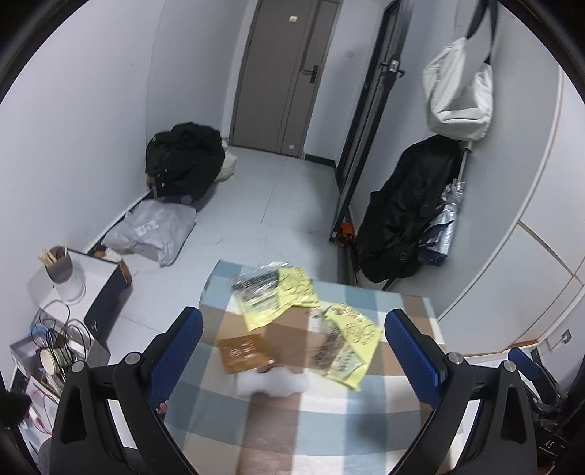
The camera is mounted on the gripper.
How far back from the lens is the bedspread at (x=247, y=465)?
The camera can't see the bedspread from here.
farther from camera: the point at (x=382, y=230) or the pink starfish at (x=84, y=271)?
I don't see the pink starfish anywhere in the frame.
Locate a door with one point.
(x=285, y=73)
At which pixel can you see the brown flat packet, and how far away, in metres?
(x=243, y=353), 0.255 m
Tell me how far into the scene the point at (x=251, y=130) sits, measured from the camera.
Depth: 2.187 m.
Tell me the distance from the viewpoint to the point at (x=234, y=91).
Around 1.864 m.
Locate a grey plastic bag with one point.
(x=154, y=230)
